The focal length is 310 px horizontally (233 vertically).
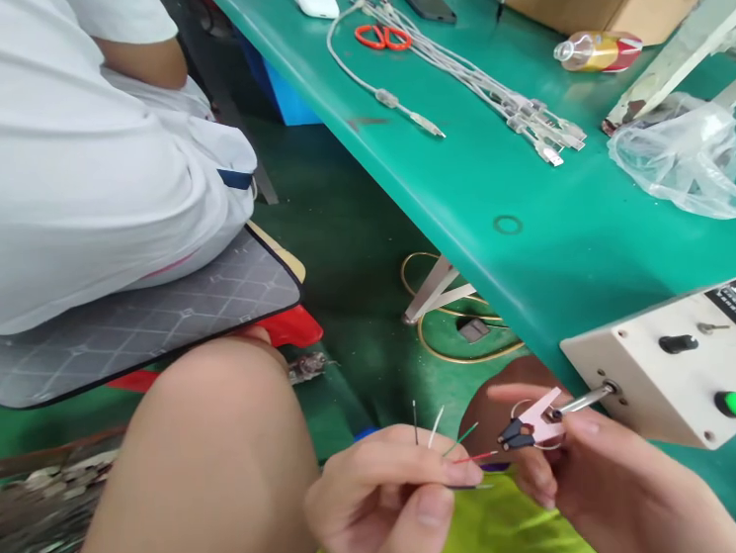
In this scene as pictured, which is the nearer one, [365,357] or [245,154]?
[245,154]

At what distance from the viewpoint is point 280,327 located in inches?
33.35

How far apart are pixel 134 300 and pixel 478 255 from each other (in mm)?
487

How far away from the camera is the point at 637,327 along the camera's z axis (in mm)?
157

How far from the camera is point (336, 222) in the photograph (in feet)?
4.083

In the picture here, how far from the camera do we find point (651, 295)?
0.758 feet

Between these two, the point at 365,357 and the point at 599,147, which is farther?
the point at 365,357

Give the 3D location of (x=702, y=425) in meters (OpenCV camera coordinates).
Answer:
(0.175, 0.106, 0.125)

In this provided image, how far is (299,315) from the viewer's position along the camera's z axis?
0.913m

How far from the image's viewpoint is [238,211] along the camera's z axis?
1.661 ft

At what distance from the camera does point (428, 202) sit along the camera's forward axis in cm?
29.1

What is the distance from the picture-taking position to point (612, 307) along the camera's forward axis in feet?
0.736

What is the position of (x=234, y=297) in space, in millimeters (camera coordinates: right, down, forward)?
(-185, 42, 518)

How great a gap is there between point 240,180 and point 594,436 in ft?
1.820

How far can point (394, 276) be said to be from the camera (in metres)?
1.118

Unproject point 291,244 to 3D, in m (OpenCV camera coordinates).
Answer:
(-0.276, -0.164, 1.303)

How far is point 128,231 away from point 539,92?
0.708 metres

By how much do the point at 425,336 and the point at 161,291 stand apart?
28.08 inches

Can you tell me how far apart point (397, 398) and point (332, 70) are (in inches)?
38.40

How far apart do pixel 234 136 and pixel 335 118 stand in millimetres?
174

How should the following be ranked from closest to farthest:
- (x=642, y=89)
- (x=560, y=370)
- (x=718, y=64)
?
(x=560, y=370)
(x=642, y=89)
(x=718, y=64)

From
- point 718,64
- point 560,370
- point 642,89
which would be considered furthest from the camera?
point 718,64
